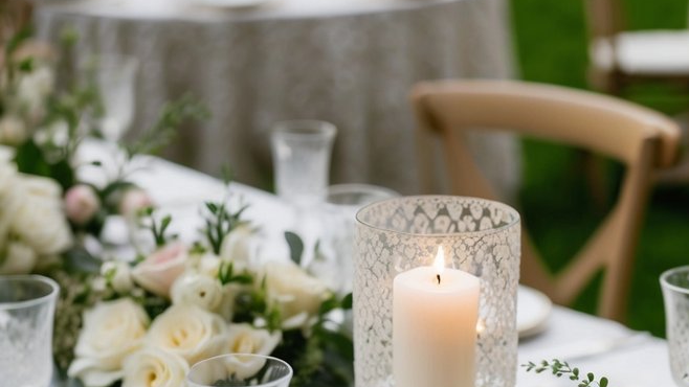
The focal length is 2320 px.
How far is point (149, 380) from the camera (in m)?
1.933
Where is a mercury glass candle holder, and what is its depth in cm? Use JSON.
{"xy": [437, 374], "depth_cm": 168.0}
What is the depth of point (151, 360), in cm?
192.4
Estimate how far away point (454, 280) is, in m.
1.681
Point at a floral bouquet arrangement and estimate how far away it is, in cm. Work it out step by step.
Position in the image: (191, 326)
Endpoints: (59, 318), (352, 369)
Span in pixels = sqrt((352 - 59)^2 + (369 - 318)^2) = 297 px
Real span: about 25.2 cm
Distance = focal length * real span / span in pixels = 2320 * 25.2 / 297 = 196.8 cm
